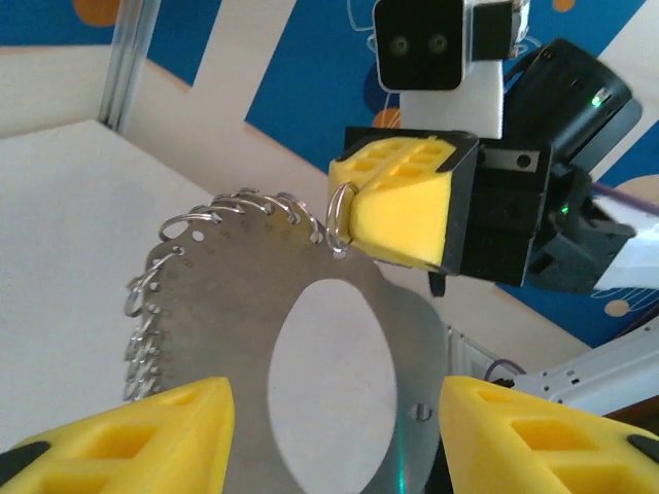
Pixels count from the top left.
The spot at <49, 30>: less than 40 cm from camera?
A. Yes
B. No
B. No
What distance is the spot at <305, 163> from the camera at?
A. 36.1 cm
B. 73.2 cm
B. 73.2 cm
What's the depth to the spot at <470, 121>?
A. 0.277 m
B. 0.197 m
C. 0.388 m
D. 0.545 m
B. 0.197 m
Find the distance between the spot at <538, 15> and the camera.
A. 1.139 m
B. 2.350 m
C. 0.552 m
C. 0.552 m
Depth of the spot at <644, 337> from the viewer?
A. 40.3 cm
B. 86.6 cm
A. 40.3 cm
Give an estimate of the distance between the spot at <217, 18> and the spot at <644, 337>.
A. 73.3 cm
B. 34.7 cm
A. 73.3 cm
